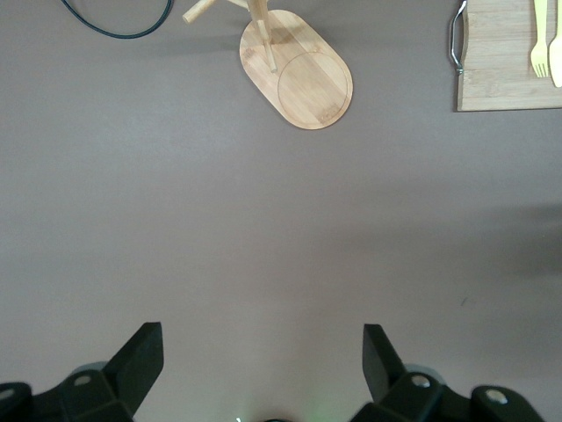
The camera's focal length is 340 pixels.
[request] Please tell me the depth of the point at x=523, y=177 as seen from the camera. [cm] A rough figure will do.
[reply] 62 centimeters
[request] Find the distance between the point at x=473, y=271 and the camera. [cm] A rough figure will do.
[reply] 65 centimeters
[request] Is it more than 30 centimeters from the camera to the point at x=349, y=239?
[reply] Yep
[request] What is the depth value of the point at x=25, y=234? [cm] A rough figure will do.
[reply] 65 centimeters
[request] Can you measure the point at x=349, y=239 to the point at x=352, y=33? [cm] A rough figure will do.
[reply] 36 centimeters
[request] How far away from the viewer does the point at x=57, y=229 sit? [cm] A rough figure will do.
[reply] 64 centimeters
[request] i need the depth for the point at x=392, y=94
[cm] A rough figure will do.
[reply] 60 centimeters
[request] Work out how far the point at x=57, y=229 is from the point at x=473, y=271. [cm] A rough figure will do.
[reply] 80 centimeters
